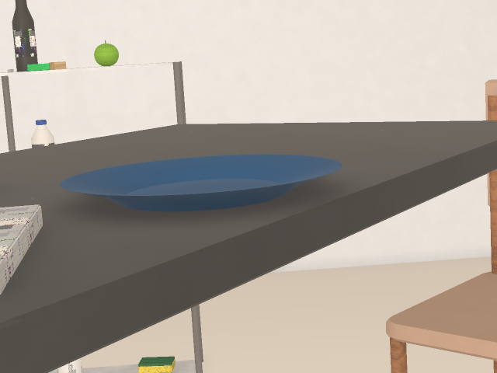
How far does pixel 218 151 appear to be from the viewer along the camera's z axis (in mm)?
984

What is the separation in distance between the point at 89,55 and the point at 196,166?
2.984 m

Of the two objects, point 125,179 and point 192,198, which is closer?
point 192,198

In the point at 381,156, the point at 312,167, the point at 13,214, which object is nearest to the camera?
the point at 13,214

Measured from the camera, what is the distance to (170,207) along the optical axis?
607 millimetres

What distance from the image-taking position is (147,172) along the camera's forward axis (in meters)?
0.737

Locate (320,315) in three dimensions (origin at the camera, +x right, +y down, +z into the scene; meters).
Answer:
(0.254, 0.458, 3.145)

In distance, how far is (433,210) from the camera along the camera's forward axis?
149.68 inches

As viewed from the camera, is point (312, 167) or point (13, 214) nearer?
point (13, 214)

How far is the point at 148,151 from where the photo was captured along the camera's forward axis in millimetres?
1031

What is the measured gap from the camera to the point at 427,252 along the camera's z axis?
382.8 centimetres

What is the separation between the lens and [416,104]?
3.732m

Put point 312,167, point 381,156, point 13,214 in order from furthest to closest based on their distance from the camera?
point 381,156 > point 312,167 > point 13,214

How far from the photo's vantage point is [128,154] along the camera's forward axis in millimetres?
1011

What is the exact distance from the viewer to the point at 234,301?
3391 millimetres

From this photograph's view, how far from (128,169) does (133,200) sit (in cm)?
13.4

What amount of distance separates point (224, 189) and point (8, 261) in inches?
9.99

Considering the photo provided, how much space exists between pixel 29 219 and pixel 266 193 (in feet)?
0.531

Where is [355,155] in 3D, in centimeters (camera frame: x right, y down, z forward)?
(10.5, -3.1, 87.0)

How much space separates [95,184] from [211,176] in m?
0.103

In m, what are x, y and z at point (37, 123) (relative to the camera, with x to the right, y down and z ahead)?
(-0.601, -0.178, 2.530)

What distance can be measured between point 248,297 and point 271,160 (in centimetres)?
273.8

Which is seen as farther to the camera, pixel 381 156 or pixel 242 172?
pixel 381 156
